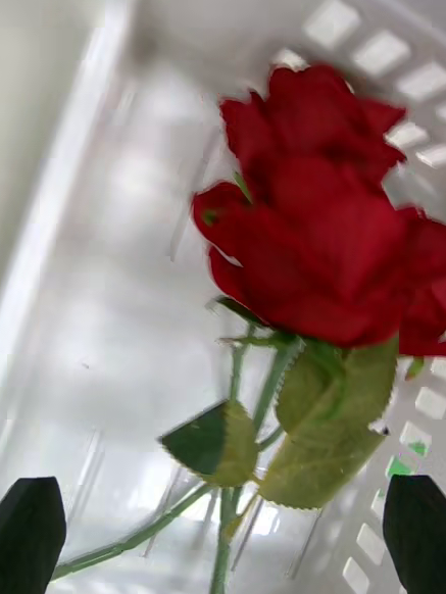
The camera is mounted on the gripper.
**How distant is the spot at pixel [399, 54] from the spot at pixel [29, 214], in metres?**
Around 0.185 m, point to point.

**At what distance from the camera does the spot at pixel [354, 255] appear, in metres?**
Close to 0.134 m.

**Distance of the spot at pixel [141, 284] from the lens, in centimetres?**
The camera is 21.3 cm from the spot at pixel [141, 284].

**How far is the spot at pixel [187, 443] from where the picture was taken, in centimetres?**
It's roughly 14.1 cm from the lens.

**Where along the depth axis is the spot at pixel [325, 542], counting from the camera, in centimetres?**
It's about 27.6 cm away.

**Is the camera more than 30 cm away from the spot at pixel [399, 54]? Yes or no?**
No

